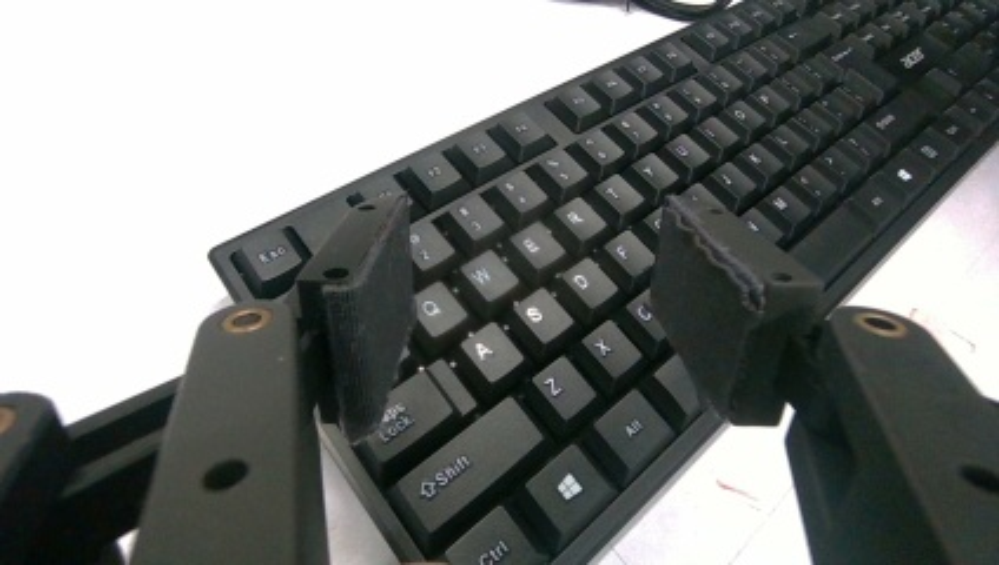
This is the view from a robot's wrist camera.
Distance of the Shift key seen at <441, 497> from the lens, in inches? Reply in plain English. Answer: From the lens, the Shift key seen at <441, 497> is about 4.7 in away.
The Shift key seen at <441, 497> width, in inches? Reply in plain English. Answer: The width of the Shift key seen at <441, 497> is 0.7 in.
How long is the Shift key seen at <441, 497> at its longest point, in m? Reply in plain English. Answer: The overall length of the Shift key seen at <441, 497> works out to 0.038 m.
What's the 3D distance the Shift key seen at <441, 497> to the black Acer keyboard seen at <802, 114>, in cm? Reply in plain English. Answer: The distance of the Shift key seen at <441, 497> from the black Acer keyboard seen at <802, 114> is about 20.4 cm.
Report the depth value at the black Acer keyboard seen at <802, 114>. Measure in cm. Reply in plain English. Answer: The black Acer keyboard seen at <802, 114> has a depth from the camera of 21.0 cm.
